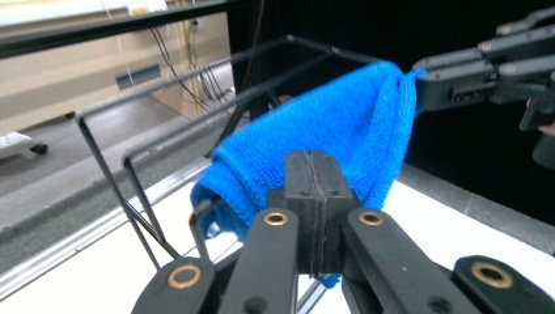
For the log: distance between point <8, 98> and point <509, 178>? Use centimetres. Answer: 191.0
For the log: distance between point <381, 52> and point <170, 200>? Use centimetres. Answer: 107.2
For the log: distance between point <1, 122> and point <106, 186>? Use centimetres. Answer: 43.4
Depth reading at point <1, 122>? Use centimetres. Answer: 102.2
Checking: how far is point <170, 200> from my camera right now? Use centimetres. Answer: 47.4
